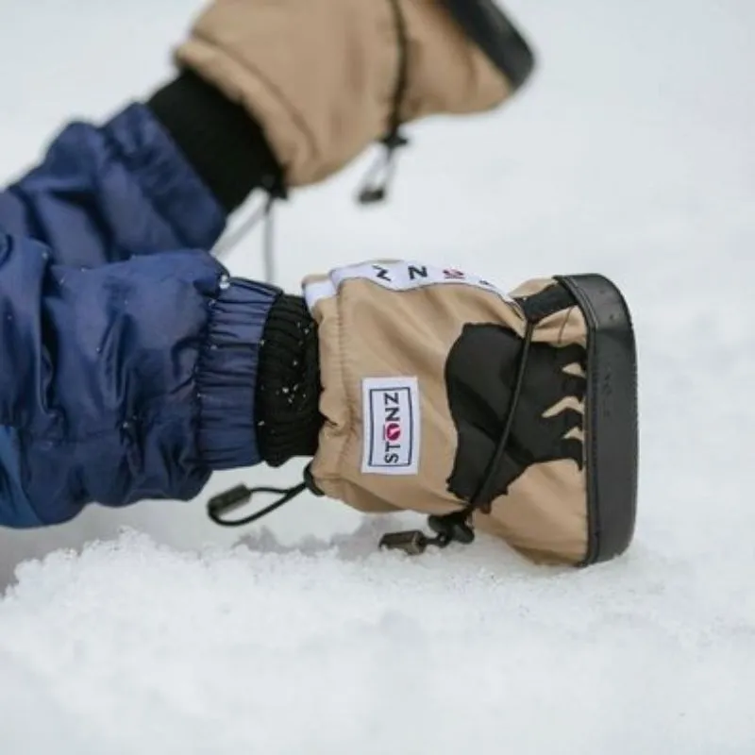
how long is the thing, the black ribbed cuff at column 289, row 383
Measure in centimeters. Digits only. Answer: 7.6
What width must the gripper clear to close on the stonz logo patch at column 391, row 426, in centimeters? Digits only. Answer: 2.5
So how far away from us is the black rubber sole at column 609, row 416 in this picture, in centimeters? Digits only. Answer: 82.8
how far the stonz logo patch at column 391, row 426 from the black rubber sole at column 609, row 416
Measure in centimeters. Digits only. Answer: 9.9
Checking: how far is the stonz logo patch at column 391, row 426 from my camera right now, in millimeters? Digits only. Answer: 822
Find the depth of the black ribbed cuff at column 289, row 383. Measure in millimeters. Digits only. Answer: 830
